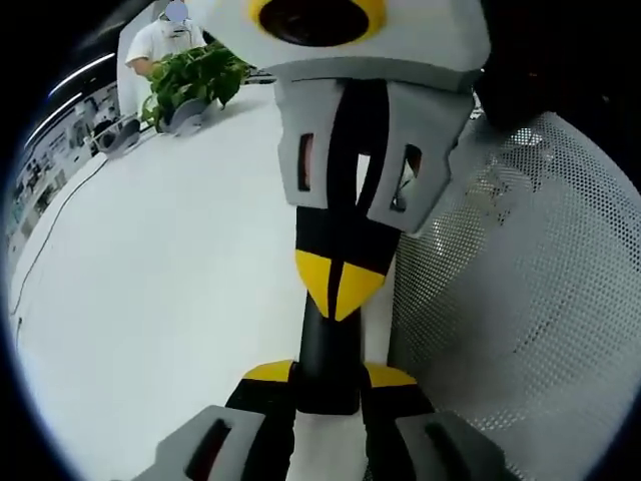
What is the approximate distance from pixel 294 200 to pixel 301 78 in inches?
2.19

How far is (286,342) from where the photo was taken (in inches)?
5.06

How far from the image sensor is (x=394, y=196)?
7.4 cm

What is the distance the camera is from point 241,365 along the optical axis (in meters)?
0.114

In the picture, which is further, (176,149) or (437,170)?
(176,149)

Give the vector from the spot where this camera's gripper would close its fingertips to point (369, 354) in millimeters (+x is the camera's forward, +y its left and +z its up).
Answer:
(5, -28, -14)

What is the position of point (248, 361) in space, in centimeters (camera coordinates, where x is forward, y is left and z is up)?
(11.6, 5.2, -6.6)

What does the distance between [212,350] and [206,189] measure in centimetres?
19.0

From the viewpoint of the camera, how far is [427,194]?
0.069 metres

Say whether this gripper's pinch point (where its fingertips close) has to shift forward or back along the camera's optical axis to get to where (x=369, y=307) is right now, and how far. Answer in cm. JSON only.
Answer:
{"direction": "forward", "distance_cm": 2.8}

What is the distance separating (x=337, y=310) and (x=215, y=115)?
646mm

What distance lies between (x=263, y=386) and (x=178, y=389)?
0.274 feet

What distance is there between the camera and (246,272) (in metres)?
0.157

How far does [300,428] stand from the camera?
9.4 centimetres

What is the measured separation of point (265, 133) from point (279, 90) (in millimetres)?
335

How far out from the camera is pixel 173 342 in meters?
0.111

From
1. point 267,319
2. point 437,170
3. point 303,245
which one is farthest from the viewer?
point 267,319

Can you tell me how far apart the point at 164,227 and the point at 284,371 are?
197 millimetres

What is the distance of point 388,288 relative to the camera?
16.5 cm

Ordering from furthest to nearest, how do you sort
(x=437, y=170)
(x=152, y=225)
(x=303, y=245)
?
(x=152, y=225), (x=303, y=245), (x=437, y=170)

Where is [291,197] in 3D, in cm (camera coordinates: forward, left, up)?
(9.0, 1.7, 2.6)

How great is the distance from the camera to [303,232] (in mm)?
97

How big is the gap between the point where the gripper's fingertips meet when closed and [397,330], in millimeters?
58

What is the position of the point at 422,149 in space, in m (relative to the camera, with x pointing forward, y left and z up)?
(0.062, -0.032, 0.038)

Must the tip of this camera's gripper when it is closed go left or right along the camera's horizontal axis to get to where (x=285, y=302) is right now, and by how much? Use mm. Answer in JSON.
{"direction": "left", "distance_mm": 30}

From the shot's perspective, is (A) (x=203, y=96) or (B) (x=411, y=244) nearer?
(B) (x=411, y=244)

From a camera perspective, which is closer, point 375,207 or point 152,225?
point 375,207
